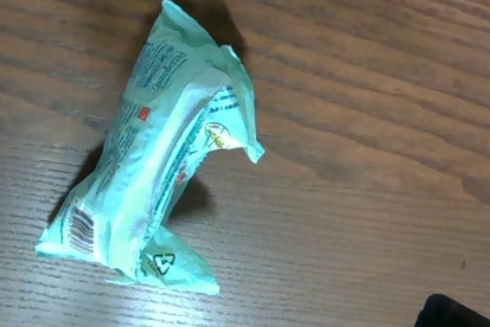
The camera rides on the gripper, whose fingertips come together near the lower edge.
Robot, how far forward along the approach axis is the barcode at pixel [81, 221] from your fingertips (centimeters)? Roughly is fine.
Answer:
8 centimeters.
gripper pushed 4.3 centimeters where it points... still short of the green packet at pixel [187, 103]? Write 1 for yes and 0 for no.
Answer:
1
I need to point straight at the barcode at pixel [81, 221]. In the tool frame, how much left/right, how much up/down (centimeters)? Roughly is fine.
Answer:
Left by 5 centimeters and down by 3 centimeters.
